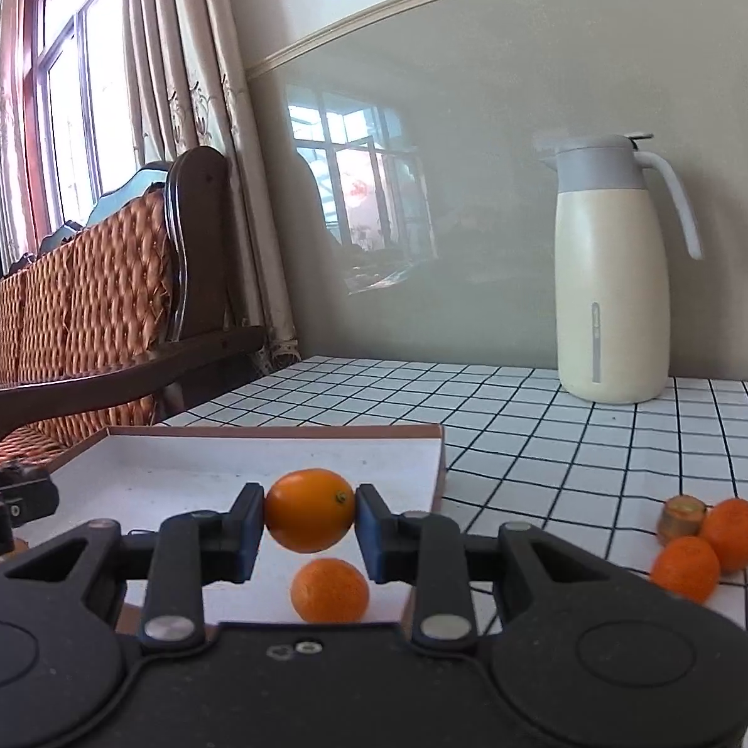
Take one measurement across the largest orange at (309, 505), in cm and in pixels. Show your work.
True size ≈ 2.4 cm
Opposite edges: (309, 468), (309, 552)
Size in the image = 552 − 468 = 84 px
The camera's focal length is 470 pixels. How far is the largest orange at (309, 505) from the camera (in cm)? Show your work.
Distance = focal length × true size ÷ size in the image = 470 × 2.4 ÷ 84 = 13.4 cm
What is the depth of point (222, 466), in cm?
40.8
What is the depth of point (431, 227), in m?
0.63
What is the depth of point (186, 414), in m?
0.60
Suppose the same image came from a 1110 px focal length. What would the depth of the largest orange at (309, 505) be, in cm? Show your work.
Distance = focal length × true size ÷ size in the image = 1110 × 2.4 ÷ 84 = 31.7 cm
